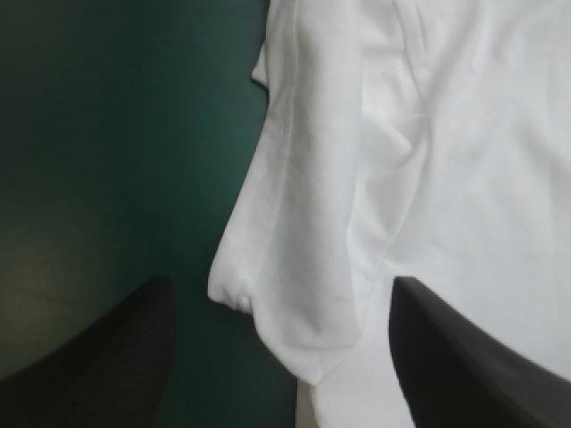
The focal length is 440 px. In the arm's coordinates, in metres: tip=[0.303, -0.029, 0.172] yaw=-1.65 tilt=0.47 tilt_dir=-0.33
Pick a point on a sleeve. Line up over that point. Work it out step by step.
Sleeve: at (280, 269)
Going straight down, the gripper lands at: (263, 278)
Error right in the picture ≈ 0.008 m
Error up in the picture ≈ 0.004 m
Picture right, in the arm's axes = (cos(yaw), sin(yaw)) = (cos(-1.65), sin(-1.65)) = (-0.079, -0.997)
Picture up, in the arm's axes = (-sin(yaw), cos(yaw)) = (0.997, -0.079)
Move = error right × picture right + error up × picture up = 0.008 × (-0.079, -0.997) + 0.004 × (0.997, -0.079) = (0.003, -0.008) m
Target = tip + move = (0.303, -0.029) + (0.003, -0.008) = (0.306, -0.037) m
Length of the move = √(0.003² + (-0.008)²) = 0.009 m
Lined up before the move (within 0.02 m)? 0.009 < 0.02, so yes
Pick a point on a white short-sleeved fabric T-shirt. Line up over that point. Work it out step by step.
White short-sleeved fabric T-shirt: at (413, 153)
Going straight down, the gripper lands at: (263, 278)
Error right in the picture ≈ 0.076 m
Error up in the picture ≈ 0.057 m
Picture right, in the arm's axes = (cos(yaw), sin(yaw)) = (cos(-1.65), sin(-1.65)) = (-0.079, -0.997)
Picture up, in the arm's axes = (-sin(yaw), cos(yaw)) = (0.997, -0.079)
Move = error right × picture right + error up × picture up = 0.076 × (-0.079, -0.997) + 0.057 × (0.997, -0.079) = (0.051, -0.080) m
Target = tip + move = (0.303, -0.029) + (0.051, -0.080) = (0.354, -0.109) m
Length of the move = √(0.051² + (-0.080)²) = 0.095 m
Lined up before the move (within 0.02 m)? 0.095 ≥ 0.02, so no
